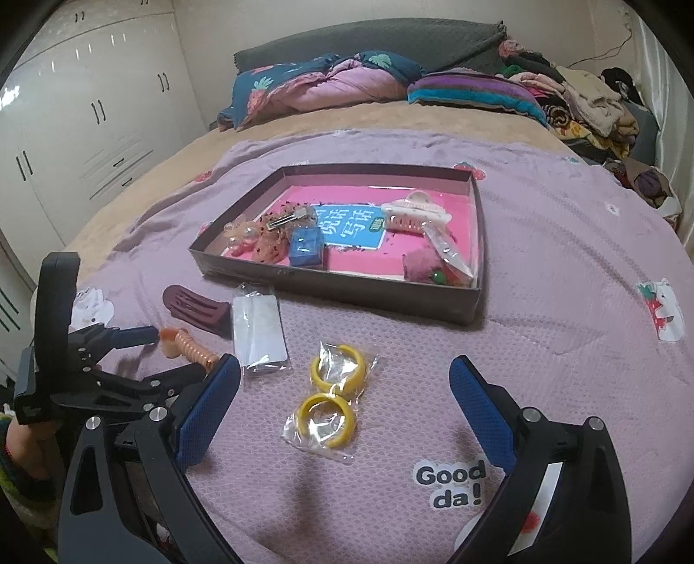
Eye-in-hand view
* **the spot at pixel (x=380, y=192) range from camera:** 36 centimetres
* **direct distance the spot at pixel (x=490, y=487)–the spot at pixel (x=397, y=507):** 6 centimetres
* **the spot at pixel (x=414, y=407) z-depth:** 16 centimetres
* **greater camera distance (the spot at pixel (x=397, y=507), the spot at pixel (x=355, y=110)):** the spot at pixel (x=355, y=110)
